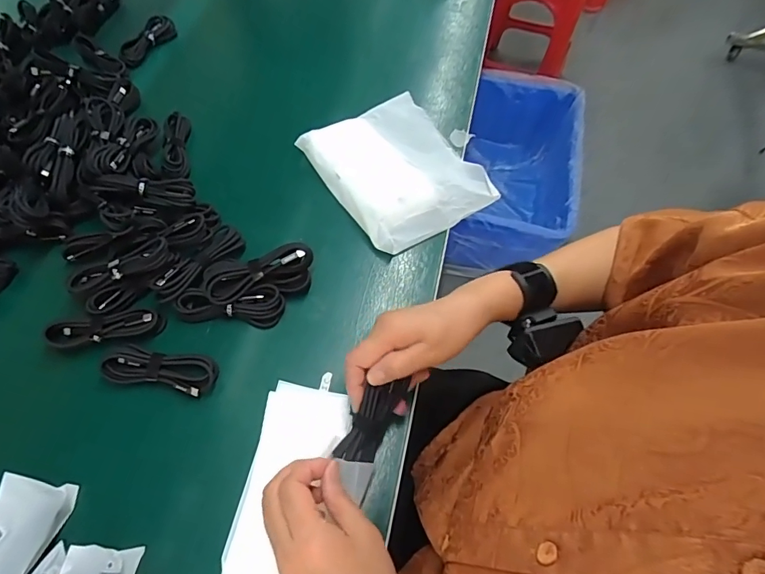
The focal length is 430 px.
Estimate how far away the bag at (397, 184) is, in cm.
52.2
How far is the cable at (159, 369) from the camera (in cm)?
41.6
